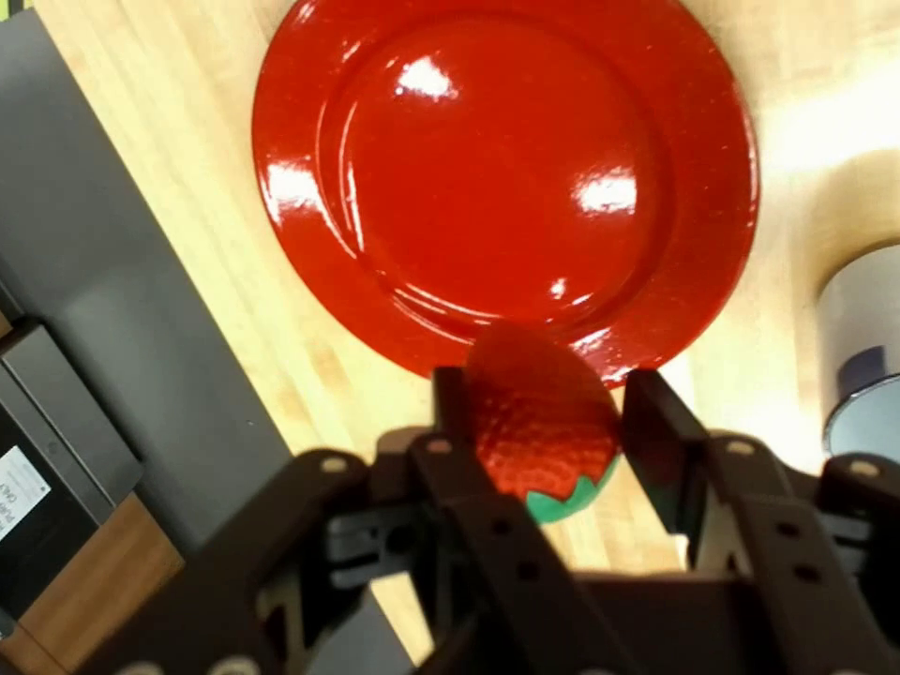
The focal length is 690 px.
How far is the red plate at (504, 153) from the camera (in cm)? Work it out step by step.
True size ≈ 25.9 cm
Edge pixels: (262, 191), (757, 191)
Size in the image = 757 - 262 = 495 px
Distance from the camera = focal length * true size / size in the image = 690 * 25.9 / 495 = 36.1 cm
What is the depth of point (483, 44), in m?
0.32
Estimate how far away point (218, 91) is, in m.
0.40
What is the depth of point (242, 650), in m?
0.08
